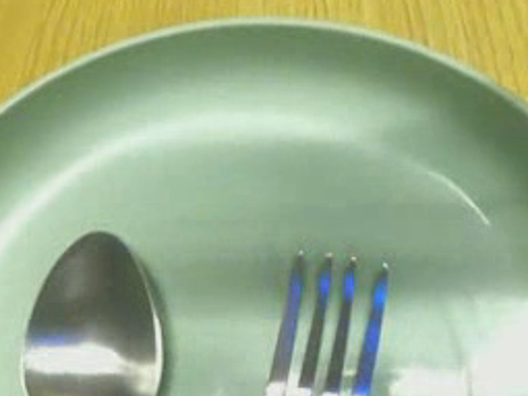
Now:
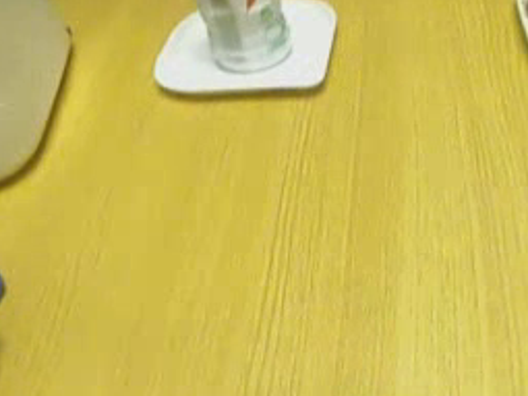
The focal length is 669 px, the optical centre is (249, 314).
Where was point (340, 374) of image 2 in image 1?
[160, 17]
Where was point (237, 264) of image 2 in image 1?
out of view
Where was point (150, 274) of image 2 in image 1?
out of view
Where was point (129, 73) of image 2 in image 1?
out of view
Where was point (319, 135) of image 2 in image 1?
out of view
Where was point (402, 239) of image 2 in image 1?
out of view
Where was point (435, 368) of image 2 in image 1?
out of view
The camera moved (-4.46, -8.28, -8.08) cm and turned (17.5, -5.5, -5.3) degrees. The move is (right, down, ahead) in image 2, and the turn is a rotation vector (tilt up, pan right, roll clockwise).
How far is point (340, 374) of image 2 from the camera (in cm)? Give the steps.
In image 1: (160, 17)
Lens distortion: too large to triangulate
Estimated depth ~ 31.4 cm
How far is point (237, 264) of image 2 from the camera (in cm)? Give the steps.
In image 1: out of view, so can't triangulate
Estimated depth ~ 37.1 cm
